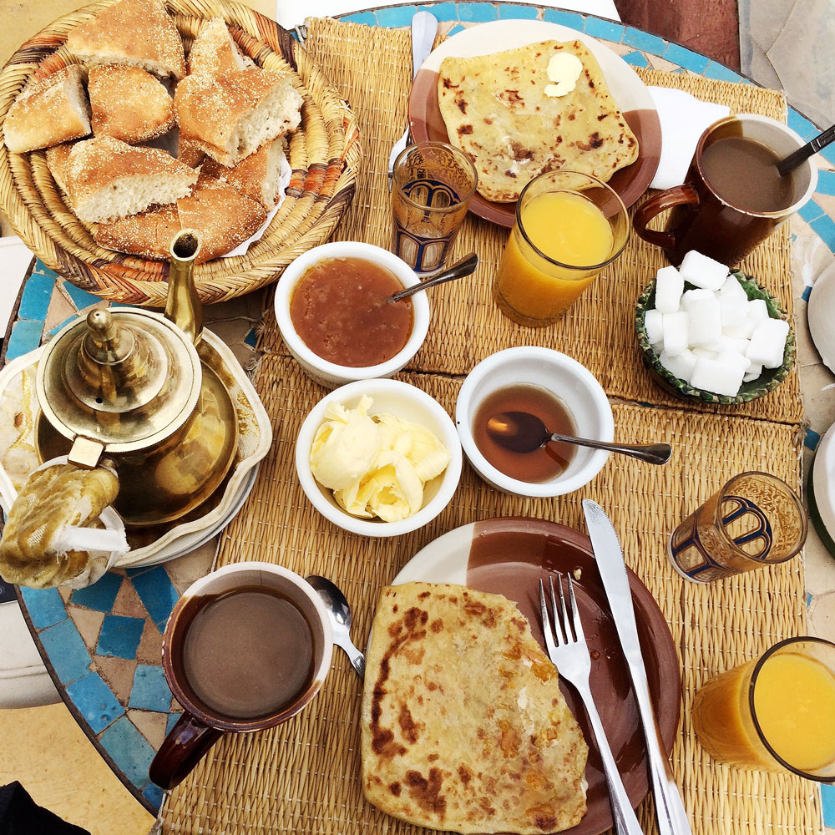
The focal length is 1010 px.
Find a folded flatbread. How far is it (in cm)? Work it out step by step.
Location: (531, 118)
Endpoints: (437, 98), (636, 141)
Apparent span = √((636 − 437)² + (141 − 98)²) = 204 px
Real span ≈ 16.0 cm
Depth = focal length × real span / apparent span = 1010 × 16.0 / 204 = 79.2 cm
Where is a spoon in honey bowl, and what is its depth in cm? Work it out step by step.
Location: (537, 437)
Endpoints: (487, 425), (669, 455)
Apparent span = √((669 − 487)² + (455 − 425)²) = 184 px
Real span ≈ 13.0 cm
Depth = focal length × real span / apparent span = 1010 × 13.0 / 184 = 71.4 cm
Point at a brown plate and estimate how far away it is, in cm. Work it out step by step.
Location: (517, 37)
Endpoints: (419, 70), (660, 133)
Apparent span = √((660 − 419)² + (133 − 70)²) = 249 px
Real span ≈ 19.6 cm
Depth = focal length × real span / apparent span = 1010 × 19.6 / 249 = 79.5 cm
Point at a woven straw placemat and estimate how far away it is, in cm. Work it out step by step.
Location: (471, 298)
Endpoints: (308, 48), (801, 407)
Apparent span = √((801 − 308)² + (407 − 48)²) = 610 px
Real span ≈ 47.7 cm
Depth = focal length × real span / apparent span = 1010 × 47.7 / 610 = 79.0 cm
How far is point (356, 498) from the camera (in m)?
0.659
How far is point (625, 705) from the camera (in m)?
0.655
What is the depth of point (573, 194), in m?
0.735
